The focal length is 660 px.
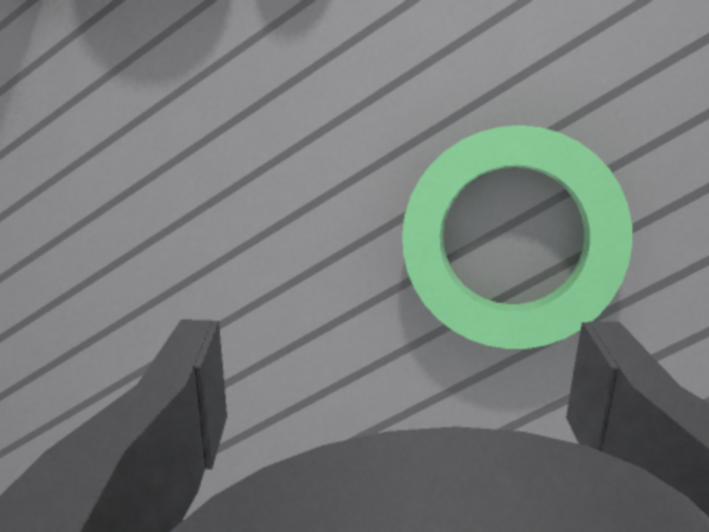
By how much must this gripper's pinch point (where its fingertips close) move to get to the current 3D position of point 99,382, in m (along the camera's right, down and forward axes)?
(-0.175, 0.054, 0.290)

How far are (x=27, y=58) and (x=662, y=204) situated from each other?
38.8 centimetres

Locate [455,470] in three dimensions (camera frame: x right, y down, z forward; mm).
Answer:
(9, 18, 57)

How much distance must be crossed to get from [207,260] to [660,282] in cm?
25.9

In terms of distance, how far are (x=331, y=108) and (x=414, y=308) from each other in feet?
0.408

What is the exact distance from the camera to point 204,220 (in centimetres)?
40.2

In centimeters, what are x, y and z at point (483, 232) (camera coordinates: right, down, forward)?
(7.2, -1.8, 36.7)

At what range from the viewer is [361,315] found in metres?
0.387

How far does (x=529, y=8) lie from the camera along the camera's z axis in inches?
13.80

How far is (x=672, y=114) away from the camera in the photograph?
13.43 inches

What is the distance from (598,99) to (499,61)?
2.21 inches

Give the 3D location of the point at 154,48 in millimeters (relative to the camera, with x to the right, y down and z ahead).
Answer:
(-121, -132, 397)

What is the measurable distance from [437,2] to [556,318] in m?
0.182

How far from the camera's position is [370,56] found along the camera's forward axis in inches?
14.60

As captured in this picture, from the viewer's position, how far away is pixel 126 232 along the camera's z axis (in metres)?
0.414

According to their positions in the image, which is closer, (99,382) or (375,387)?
(375,387)

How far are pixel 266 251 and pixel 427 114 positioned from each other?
124 millimetres

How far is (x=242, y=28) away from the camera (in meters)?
0.385

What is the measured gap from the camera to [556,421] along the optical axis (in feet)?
1.211

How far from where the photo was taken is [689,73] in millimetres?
337

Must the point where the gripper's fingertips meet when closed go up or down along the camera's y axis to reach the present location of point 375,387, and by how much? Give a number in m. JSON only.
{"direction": "down", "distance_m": 0.050}

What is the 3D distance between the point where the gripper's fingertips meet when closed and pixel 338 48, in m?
0.278
